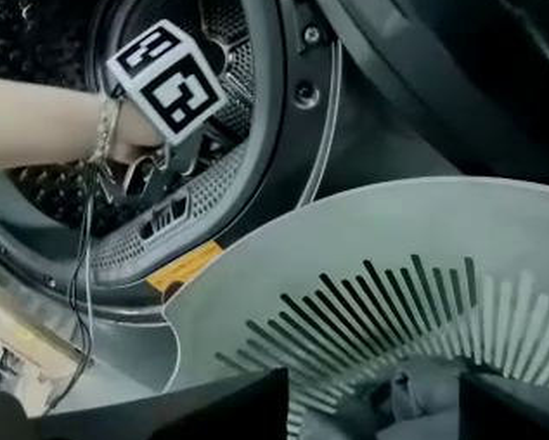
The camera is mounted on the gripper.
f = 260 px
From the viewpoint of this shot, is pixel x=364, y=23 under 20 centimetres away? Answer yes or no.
Yes.
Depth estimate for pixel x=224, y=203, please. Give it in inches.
Close to 9.8 inches.
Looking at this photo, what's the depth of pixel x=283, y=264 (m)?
Roughly 0.211 metres from the viewpoint.
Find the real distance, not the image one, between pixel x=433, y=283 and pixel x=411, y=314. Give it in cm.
Roughly 6.4 centimetres in a straight line.
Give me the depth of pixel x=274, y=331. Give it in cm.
24.0 centimetres, roughly.
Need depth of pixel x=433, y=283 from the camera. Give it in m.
Depth: 0.175 metres.
